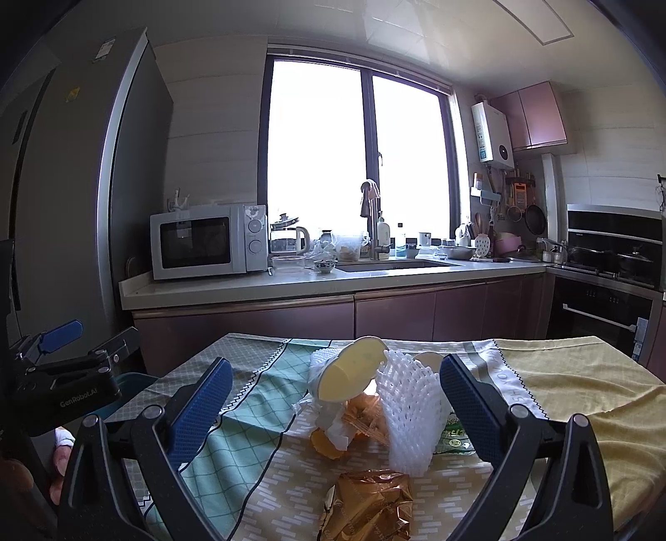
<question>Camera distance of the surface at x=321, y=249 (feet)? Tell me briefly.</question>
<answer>It's roughly 4.3 ft from the lens.</answer>
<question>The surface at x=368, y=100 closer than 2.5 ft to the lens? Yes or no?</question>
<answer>no</answer>
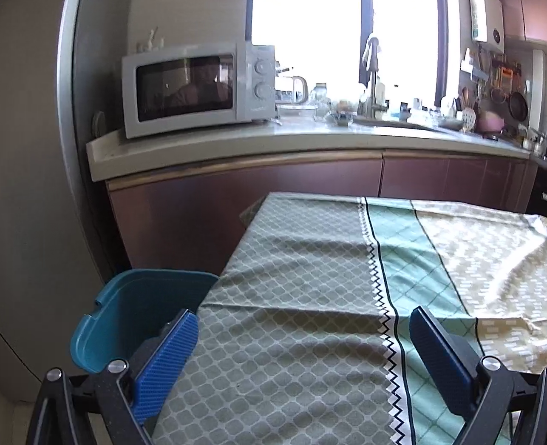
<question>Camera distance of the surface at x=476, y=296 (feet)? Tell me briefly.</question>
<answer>It's roughly 0.7 ft from the lens.</answer>
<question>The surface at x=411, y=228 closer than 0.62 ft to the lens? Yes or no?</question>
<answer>no</answer>
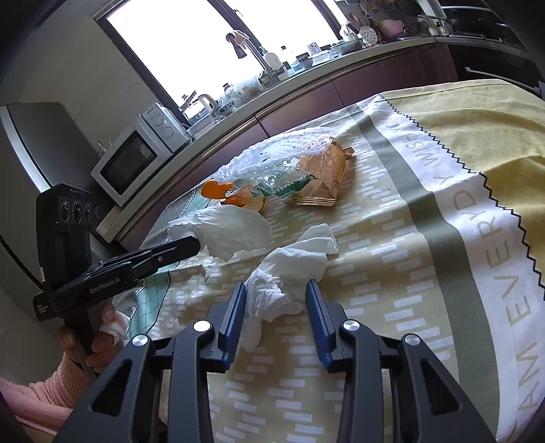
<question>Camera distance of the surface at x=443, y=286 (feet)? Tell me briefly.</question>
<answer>It's roughly 0.3 ft from the lens.</answer>
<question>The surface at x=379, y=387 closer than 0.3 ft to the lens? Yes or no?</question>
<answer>yes</answer>
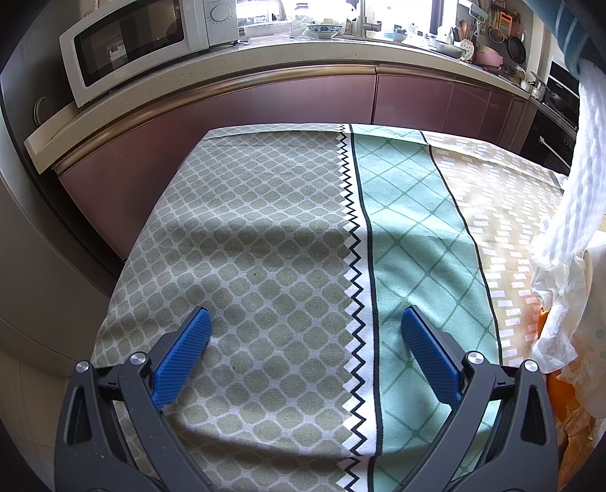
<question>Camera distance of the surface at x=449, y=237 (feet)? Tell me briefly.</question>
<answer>It's roughly 0.5 ft from the lens.</answer>
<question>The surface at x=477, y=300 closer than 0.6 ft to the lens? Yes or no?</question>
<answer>yes</answer>
